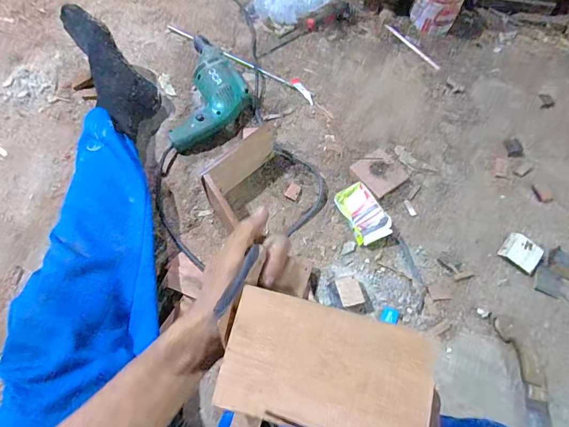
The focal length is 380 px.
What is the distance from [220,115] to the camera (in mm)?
711

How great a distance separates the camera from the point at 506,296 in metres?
0.604

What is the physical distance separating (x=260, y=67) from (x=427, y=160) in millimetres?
399

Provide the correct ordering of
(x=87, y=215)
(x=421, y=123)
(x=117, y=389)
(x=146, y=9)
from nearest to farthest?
(x=117, y=389)
(x=87, y=215)
(x=421, y=123)
(x=146, y=9)

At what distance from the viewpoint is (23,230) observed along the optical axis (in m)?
0.636

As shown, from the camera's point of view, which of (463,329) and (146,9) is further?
(146,9)

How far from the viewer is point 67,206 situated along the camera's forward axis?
0.560 m

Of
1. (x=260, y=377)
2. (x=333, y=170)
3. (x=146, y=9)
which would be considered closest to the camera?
(x=260, y=377)

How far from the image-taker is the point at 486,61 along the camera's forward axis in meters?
0.878

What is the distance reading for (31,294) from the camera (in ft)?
1.451

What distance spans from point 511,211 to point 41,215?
0.817m

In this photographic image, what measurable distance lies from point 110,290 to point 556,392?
62.7cm

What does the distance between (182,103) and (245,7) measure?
33.7 centimetres

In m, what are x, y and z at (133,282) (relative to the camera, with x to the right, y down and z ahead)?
(-0.201, 0.092, 0.511)

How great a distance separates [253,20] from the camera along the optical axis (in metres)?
0.896

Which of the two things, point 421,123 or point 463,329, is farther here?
point 421,123

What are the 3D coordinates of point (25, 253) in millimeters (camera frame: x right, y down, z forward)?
(-415, 64, 614)

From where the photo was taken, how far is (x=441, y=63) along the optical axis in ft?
2.834

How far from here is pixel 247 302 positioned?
0.269m

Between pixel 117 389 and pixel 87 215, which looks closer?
pixel 117 389

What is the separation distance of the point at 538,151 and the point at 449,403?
0.514 meters

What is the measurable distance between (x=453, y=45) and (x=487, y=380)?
72.7cm

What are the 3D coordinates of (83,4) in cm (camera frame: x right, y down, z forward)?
(-50.2, -52.4, 95.7)
